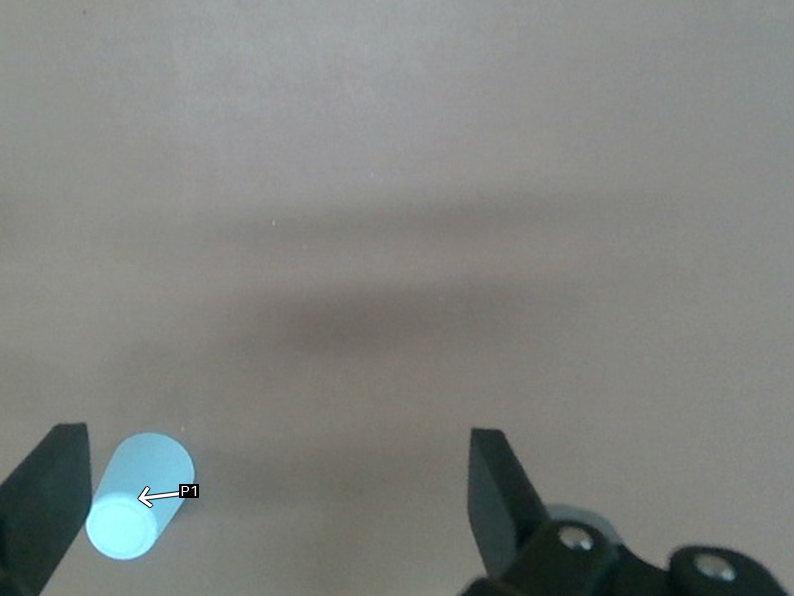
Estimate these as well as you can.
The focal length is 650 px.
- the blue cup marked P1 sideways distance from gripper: 0.132m to the left
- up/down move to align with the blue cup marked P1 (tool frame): 0.204m down
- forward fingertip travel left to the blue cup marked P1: 0.313m
